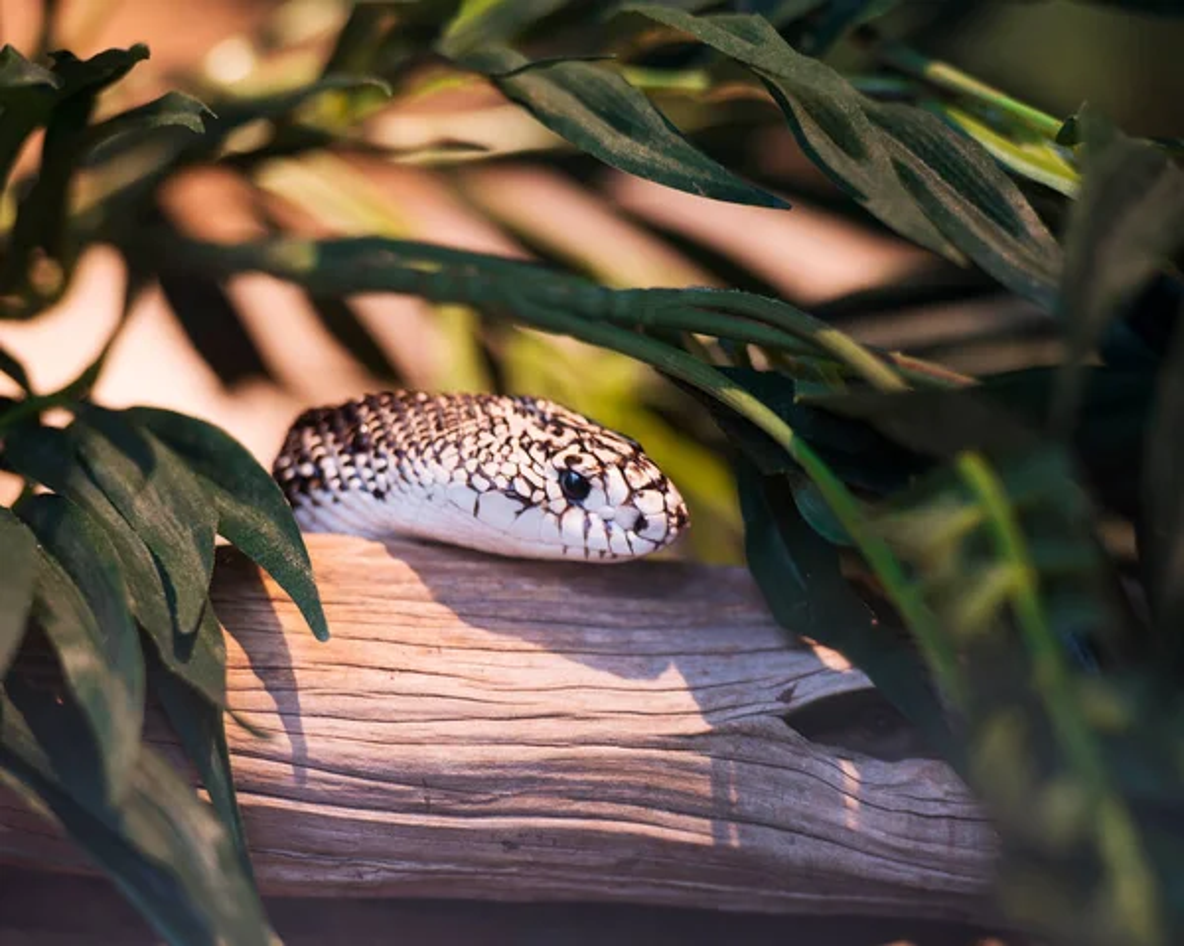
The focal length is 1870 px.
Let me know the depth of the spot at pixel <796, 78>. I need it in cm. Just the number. 24.7
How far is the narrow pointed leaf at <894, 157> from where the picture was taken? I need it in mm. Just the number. 252
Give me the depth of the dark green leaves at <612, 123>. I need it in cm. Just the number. 26.7
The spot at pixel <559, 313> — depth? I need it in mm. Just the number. 270
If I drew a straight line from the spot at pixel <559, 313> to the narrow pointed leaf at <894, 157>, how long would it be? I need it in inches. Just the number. 2.1
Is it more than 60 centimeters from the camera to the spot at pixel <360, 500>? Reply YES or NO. NO
